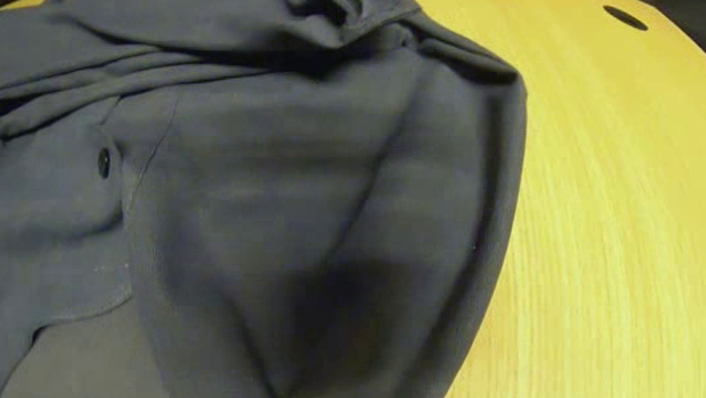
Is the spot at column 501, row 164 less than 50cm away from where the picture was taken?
yes
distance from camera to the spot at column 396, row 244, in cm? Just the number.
16.5
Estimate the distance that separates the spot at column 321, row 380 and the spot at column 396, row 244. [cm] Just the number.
6.5
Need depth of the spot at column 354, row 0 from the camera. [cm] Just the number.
26.8
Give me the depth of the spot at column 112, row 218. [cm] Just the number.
16.2
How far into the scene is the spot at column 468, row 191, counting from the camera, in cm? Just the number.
18.6
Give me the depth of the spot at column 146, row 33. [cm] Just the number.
23.4
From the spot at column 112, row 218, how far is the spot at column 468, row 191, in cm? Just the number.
15.5
